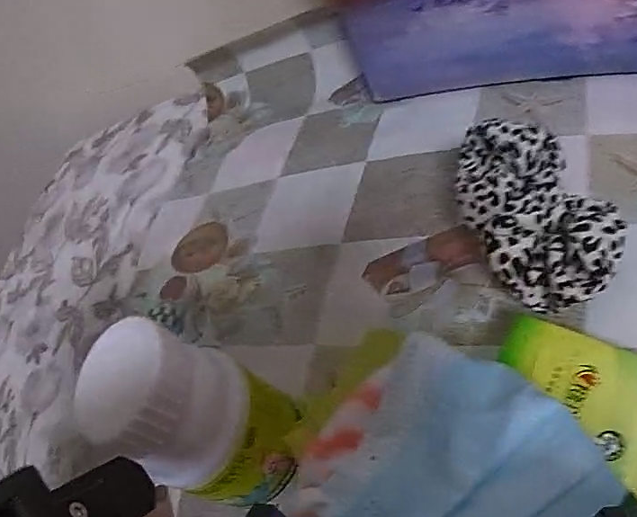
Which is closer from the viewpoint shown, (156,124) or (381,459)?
(381,459)

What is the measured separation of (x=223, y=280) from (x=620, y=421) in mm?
250

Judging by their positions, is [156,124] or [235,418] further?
[156,124]

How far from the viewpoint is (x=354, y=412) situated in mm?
173

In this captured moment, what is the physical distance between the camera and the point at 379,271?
0.29m

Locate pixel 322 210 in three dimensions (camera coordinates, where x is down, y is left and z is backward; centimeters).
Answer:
(-2.9, -0.2, -33.6)

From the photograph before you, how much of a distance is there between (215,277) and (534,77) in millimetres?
235

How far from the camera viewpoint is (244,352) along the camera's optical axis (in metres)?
0.30

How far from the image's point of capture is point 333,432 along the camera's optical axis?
174 mm

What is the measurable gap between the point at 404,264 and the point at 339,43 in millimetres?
212

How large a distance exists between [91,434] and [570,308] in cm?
20.0

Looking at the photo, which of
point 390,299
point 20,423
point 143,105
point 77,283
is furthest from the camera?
point 143,105

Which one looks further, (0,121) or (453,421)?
(0,121)

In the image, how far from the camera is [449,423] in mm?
139

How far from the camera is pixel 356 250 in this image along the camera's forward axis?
30.2 cm

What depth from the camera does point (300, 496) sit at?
0.464 feet

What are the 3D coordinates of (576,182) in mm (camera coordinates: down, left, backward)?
(-42, -126, -254)

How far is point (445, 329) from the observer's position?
0.25m

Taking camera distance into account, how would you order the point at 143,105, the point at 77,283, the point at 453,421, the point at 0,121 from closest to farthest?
the point at 453,421 < the point at 77,283 < the point at 143,105 < the point at 0,121

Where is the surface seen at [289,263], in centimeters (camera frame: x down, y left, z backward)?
(0.3, 1.7, -32.4)

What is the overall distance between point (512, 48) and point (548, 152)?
0.360ft

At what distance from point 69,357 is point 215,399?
267mm

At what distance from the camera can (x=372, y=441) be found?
0.488 ft
